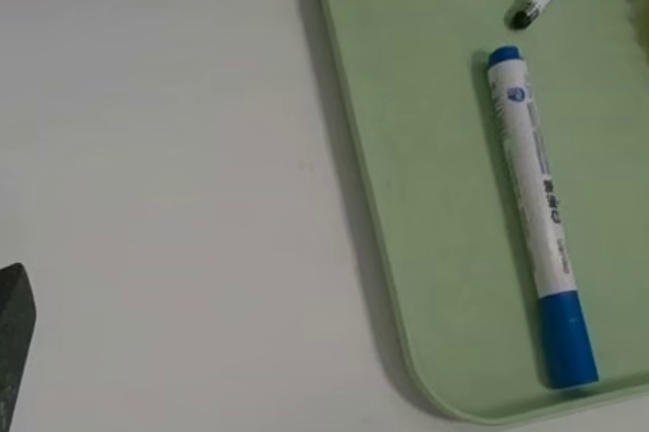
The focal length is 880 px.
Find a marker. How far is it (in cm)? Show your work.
Position in the image: (569, 356)
Endpoints: (498, 49), (576, 385)
Size in pixels = √((576 - 498)² + (385 - 49)²) = 345 px
Real size ≈ 14.3 cm
Distance = focal length · real size / size in pixels = 880 · 14.3 / 345 = 36.5 cm
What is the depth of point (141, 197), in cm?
33.3
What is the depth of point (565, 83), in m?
0.385
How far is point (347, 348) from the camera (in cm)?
34.2
